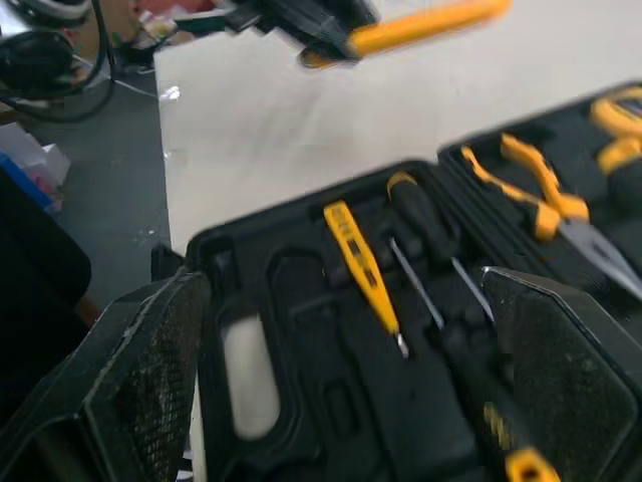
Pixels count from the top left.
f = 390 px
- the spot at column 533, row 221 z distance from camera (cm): 24.4
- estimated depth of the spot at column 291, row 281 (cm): 26.6
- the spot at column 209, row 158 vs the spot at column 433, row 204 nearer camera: spot at column 433, row 204
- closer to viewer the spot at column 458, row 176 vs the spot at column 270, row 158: spot at column 458, row 176
